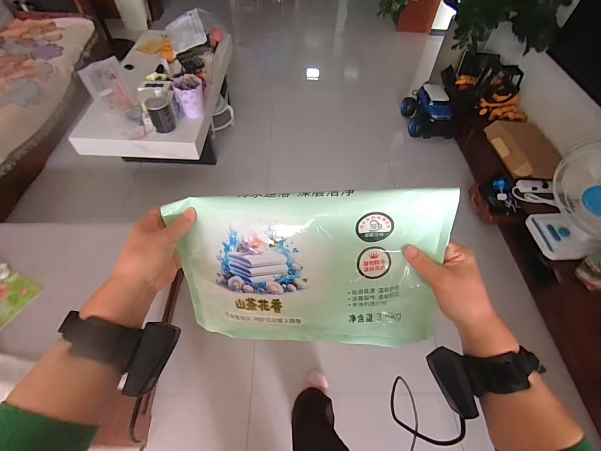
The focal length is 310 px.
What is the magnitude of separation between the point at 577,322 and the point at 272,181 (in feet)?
5.027

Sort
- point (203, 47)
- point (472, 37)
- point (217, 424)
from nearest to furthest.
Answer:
point (217, 424) < point (472, 37) < point (203, 47)

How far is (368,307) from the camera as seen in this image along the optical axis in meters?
0.385

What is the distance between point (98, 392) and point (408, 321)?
0.350m

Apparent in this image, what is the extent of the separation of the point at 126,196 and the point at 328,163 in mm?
1348

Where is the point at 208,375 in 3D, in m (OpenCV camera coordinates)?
(-0.366, 0.594, 1.223)

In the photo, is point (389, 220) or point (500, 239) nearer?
point (389, 220)

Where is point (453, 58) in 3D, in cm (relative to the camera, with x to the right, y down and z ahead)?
(97.8, -106.9, 196.8)

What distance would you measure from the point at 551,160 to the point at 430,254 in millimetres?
1700

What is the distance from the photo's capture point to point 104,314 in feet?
0.984

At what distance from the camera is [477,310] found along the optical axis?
1.089ft

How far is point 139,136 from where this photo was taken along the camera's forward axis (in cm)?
147.8

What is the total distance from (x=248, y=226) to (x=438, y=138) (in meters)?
2.030

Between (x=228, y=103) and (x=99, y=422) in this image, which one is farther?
(x=228, y=103)

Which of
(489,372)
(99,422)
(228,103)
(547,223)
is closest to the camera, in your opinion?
(99,422)

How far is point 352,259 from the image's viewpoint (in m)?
0.364

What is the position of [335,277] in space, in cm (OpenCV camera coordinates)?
(4.3, 6.3, 37.2)

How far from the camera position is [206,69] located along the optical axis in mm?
1782

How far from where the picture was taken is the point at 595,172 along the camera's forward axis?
1.105 meters

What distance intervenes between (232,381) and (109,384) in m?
1.039

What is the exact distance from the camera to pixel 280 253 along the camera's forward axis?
0.366m

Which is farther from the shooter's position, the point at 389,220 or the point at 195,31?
the point at 195,31

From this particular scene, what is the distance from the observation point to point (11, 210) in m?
1.656
